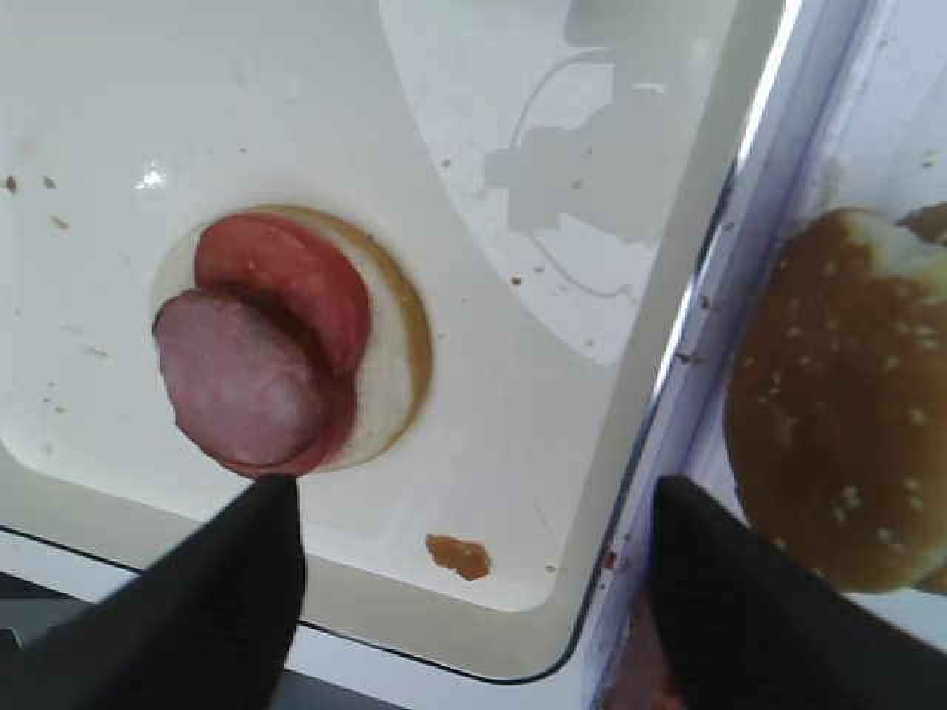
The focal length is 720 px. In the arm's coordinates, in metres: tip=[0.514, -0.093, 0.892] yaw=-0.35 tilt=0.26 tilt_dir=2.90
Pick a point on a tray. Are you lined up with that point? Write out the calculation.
Tray: at (534, 151)
Where the gripper would land: (570, 297)
Offset right in the picture ≈ -0.013 m
Offset up in the picture ≈ 0.043 m
Picture right, in the arm's axes = (cos(yaw), sin(yaw)) = (cos(-0.35), sin(-0.35)) = (0.939, -0.343)
Picture up, in the arm's axes = (-sin(yaw), cos(yaw)) = (0.343, 0.939)
Move = offset right × picture right + offset up × picture up = -0.013 × (0.939, -0.343) + 0.043 × (0.343, 0.939) = (0.003, 0.045) m
Target = tip + move = (0.514, -0.093) + (0.003, 0.045) = (0.517, -0.048) m
Length of the move = √(0.003² + 0.045²) = 0.045 m
Lined up (within 0.02 m)? 0.045 ≥ 0.02, so no
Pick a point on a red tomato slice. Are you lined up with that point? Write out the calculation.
Red tomato slice: at (261, 252)
Where the gripper would land: (570, 297)
Offset right in the picture ≈ -0.088 m
Offset up in the picture ≈ 0.015 m
Picture right, in the arm's axes = (cos(yaw), sin(yaw)) = (cos(-0.35), sin(-0.35)) = (0.939, -0.343)
Picture up, in the arm's axes = (-sin(yaw), cos(yaw)) = (0.343, 0.939)
Move = offset right × picture right + offset up × picture up = -0.088 × (0.939, -0.343) + 0.015 × (0.343, 0.939) = (-0.077, 0.044) m
Target = tip + move = (0.514, -0.093) + (-0.077, 0.044) = (0.437, -0.049) m
Length of the move = √((-0.077)² + 0.044²) = 0.089 m
Lined up (within 0.02 m)? 0.089 ≥ 0.02, so no
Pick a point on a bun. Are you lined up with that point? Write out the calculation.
Bun: at (836, 395)
Where the gripper would land: (570, 297)
Offset right in the picture ≈ 0.060 m
Offset up in the picture ≈ 0.012 m, ignoring height (the point only appears below the landing spot because of the viewpoint)
Picture right, in the arm's axes = (cos(yaw), sin(yaw)) = (cos(-0.35), sin(-0.35)) = (0.939, -0.343)
Picture up, in the arm's axes = (-sin(yaw), cos(yaw)) = (0.343, 0.939)
Move = offset right × picture right + offset up × picture up = 0.060 × (0.939, -0.343) + 0.012 × (0.343, 0.939) = (0.060, -0.009) m
Target = tip + move = (0.514, -0.093) + (0.060, -0.009) = (0.574, -0.102) m
Length of the move = √(0.060² + (-0.009)²) = 0.061 m
Lined up (within 0.02 m)? 0.061 ≥ 0.02, so no
